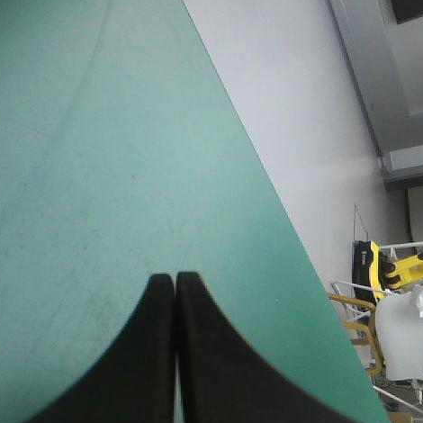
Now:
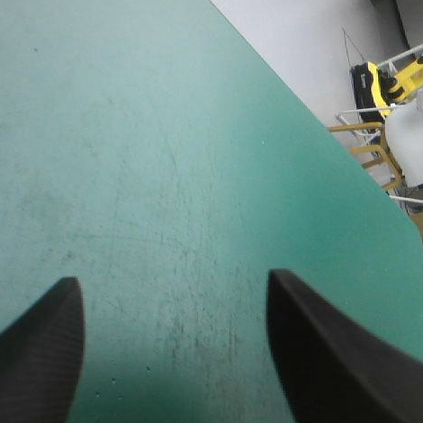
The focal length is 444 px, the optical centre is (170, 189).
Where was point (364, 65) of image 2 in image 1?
[367, 243]
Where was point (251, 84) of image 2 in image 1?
[279, 243]
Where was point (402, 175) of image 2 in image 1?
[383, 365]
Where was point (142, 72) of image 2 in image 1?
[200, 212]
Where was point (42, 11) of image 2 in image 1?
[146, 148]
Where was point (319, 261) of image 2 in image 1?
out of view
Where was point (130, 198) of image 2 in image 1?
hidden
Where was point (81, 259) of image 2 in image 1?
hidden
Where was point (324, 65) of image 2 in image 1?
[331, 231]
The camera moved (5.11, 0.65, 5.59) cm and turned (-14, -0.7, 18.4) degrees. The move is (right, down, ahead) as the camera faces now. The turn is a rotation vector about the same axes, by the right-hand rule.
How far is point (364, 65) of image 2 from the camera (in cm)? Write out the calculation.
Match in image 1: (367, 243)
Lens distortion: small
Corrected for the turn = (367, 243) rotated by (14, 0.7, -18.4) degrees = (367, 68)
Disparity in x = 367 - 364 = 3 px, too small to triangulate
Depth by eye ≈ 378.5 cm
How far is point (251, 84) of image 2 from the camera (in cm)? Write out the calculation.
Match in image 1: (279, 243)
Lens distortion: small
Corrected for the turn = (279, 243) rotated by (14, 0.7, -18.4) degrees = (280, 97)
Disparity in x = 280 - 251 = 29 px
Pixels from centre = 280 - 170 = 110 px
Depth = (focal length · move right - pixels from centre · move ahead) / disparity = (444 · 5.11 - 110 · 5.59) / 29 = (2268.84 - 614.9) / 29 = 1653.94 / 29 = 57.0 cm
